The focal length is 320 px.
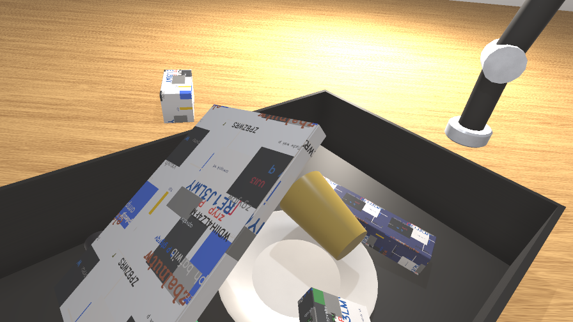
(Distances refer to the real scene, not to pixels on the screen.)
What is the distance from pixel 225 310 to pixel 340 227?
163 millimetres

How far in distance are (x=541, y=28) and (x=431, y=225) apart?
0.423 metres

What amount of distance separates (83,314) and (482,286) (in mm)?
451

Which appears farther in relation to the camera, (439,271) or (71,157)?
(71,157)

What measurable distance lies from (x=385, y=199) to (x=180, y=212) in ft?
1.250

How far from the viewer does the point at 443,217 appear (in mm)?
501

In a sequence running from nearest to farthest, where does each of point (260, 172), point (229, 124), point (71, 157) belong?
point (260, 172)
point (229, 124)
point (71, 157)

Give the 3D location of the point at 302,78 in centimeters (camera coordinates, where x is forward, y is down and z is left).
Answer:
(97.2, -25.3, -5.0)

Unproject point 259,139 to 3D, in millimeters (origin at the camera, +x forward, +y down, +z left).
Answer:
(267, -18, 23)

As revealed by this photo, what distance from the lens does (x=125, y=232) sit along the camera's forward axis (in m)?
0.282

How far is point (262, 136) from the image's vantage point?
0.268 meters

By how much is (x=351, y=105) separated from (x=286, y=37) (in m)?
0.896

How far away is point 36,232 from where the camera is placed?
0.373 metres

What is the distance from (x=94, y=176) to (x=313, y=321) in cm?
30.5

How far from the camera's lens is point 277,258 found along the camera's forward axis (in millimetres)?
421

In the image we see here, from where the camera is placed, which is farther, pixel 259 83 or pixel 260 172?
pixel 259 83

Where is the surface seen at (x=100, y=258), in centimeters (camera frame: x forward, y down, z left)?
(27.6, 8.5, 16.3)

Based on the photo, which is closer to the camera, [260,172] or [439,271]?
[260,172]

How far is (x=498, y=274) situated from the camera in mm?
433

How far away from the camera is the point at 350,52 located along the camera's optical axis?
48.68 inches

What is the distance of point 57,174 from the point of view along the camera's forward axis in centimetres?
35.6

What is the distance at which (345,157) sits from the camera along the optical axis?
2.042 feet

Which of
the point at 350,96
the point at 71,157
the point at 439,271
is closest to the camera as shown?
the point at 439,271
